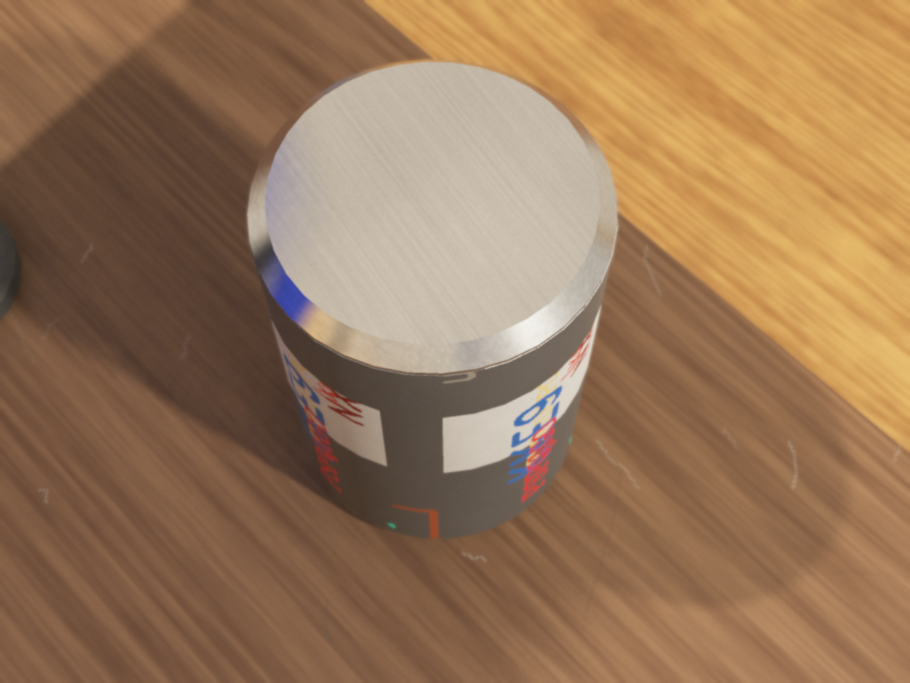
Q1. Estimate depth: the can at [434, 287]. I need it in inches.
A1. 9.3 inches.

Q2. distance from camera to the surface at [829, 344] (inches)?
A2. 48.7 inches.

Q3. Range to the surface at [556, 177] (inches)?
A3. 9.7 inches.

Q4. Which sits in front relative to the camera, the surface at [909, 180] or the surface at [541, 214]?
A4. The surface at [541, 214].

